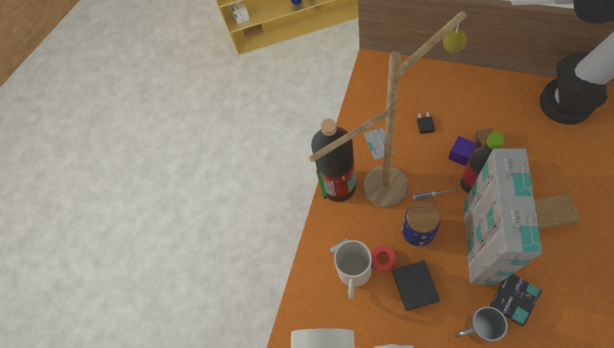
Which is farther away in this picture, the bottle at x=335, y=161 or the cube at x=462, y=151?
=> That's the cube.
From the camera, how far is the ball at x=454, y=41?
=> 29.8 inches or so.
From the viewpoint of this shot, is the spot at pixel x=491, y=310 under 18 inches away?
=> No
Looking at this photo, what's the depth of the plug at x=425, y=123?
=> It's about 45.9 inches away.
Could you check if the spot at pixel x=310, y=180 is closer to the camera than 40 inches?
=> No
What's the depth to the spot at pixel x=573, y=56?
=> Roughly 41.4 inches.
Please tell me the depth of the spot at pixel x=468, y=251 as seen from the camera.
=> About 39.9 inches.
